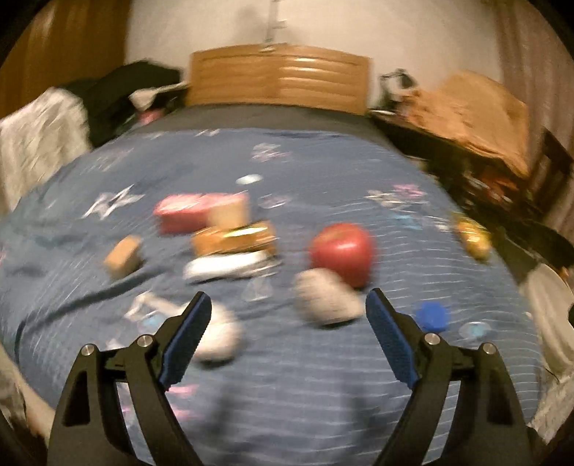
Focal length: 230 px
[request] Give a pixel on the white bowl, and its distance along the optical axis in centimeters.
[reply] white bowl not visible
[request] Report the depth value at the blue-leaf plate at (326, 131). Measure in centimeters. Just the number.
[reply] not found
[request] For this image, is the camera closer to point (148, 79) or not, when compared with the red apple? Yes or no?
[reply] no
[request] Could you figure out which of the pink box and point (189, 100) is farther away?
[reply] point (189, 100)
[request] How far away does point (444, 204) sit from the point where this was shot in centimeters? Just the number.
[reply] 43.7
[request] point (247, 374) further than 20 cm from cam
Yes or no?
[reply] no
